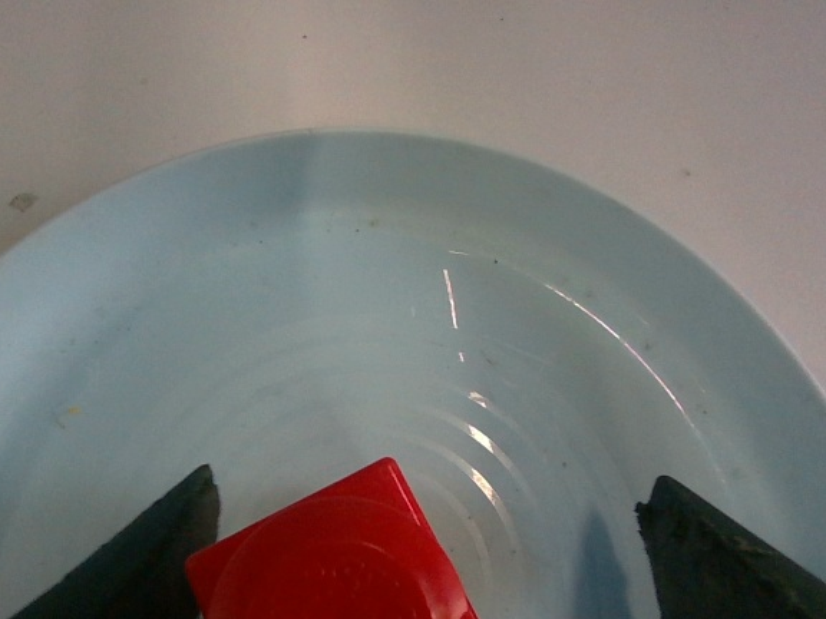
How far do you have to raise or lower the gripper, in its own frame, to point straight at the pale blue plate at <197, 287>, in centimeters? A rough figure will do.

up: 2

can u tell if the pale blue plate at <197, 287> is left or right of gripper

left

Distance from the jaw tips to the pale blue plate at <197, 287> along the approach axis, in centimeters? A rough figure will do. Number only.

4

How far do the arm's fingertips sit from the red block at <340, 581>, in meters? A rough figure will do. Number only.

0.04

